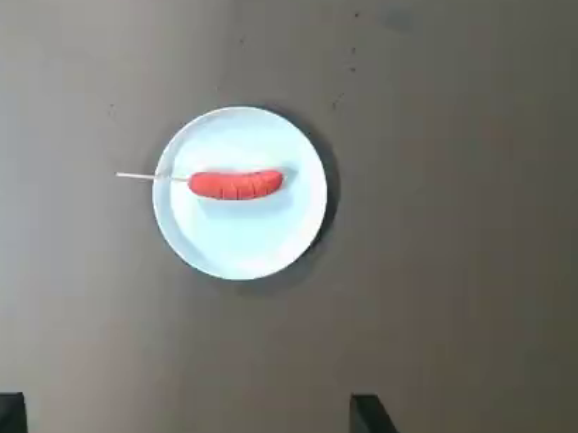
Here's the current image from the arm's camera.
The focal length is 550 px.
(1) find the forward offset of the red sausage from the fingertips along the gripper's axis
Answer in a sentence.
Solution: The forward offset of the red sausage from the gripper's fingertips along the gripper's axis is 41.7 cm.
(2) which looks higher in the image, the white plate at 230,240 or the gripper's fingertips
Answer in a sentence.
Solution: In the image, the white plate at 230,240 appears higher than the gripper's fingertips.
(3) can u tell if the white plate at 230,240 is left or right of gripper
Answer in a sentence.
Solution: The white plate at 230,240 lies to the gripper's right.
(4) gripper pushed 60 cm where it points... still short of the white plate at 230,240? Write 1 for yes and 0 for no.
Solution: 0
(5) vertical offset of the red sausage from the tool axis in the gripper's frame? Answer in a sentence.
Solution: The TCP, moving up or down in the tool frame to center on the red sausage, needs to go 3.0 cm up.
